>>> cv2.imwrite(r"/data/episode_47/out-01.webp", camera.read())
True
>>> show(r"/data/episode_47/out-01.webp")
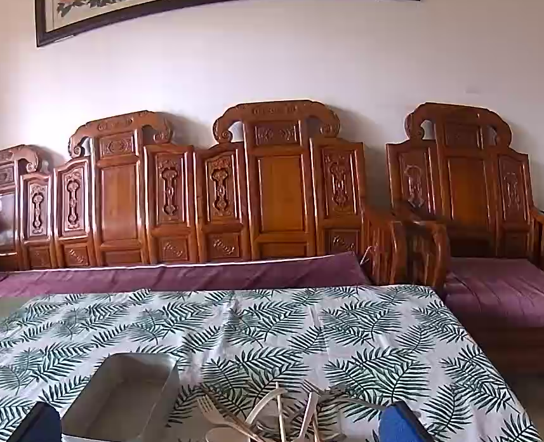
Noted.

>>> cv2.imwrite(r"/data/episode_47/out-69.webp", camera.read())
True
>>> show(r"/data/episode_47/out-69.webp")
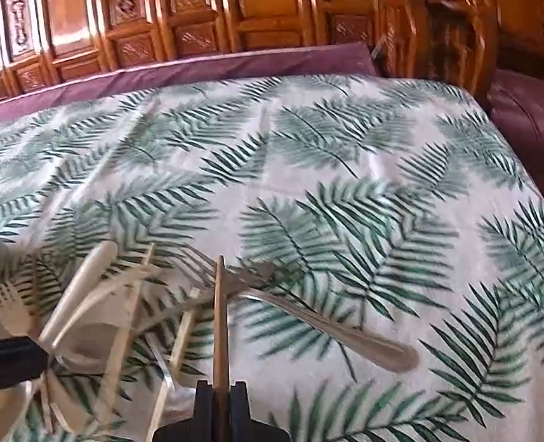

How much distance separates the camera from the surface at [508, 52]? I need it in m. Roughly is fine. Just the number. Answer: 1.0
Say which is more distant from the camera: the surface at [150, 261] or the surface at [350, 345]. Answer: surface at [150, 261]
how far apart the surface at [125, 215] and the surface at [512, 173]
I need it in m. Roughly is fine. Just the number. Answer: 0.4
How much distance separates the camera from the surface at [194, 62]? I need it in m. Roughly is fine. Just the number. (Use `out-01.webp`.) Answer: 1.6
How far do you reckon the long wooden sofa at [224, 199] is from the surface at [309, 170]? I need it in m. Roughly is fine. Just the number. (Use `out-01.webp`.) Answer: 0.4
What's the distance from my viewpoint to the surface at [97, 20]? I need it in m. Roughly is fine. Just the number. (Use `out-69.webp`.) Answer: 1.2
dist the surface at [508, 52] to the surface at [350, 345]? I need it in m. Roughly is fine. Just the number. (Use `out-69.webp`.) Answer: 1.2
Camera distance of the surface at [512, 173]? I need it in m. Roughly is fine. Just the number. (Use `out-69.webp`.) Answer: 0.4
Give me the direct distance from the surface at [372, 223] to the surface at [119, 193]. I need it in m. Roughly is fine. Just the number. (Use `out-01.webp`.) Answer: 1.1
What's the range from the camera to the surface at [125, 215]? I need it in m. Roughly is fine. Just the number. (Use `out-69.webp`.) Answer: 0.4
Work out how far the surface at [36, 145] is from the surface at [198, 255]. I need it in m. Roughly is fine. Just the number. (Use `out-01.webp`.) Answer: 1.0
